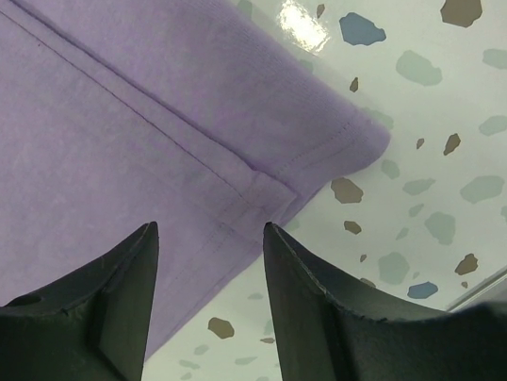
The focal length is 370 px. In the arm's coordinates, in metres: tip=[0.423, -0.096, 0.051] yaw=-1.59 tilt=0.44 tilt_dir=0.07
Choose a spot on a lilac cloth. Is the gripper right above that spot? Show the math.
Lilac cloth: at (90, 96)
Spot straight below the gripper: (213, 187)
Gap right in the picture ~ -0.057 m
Gap up in the picture ~ 0.045 m
Picture right, in the arm's axes = (cos(yaw), sin(yaw)) = (cos(-1.59), sin(-1.59)) = (-0.019, -1.000)
Picture up, in the arm's axes = (-sin(yaw), cos(yaw)) = (1.000, -0.019)
Move = gap right * picture right + gap up * picture up = -0.057 * (-0.019, -1.000) + 0.045 * (1.000, -0.019) = (0.046, 0.056) m
Target = tip + move = (0.423, -0.096) + (0.046, 0.056) = (0.469, -0.040) m
Length of the move = sqrt(0.046**2 + 0.056**2) = 0.072 m
Lined up (within 0.02 m)? 0.072 >= 0.02, so no
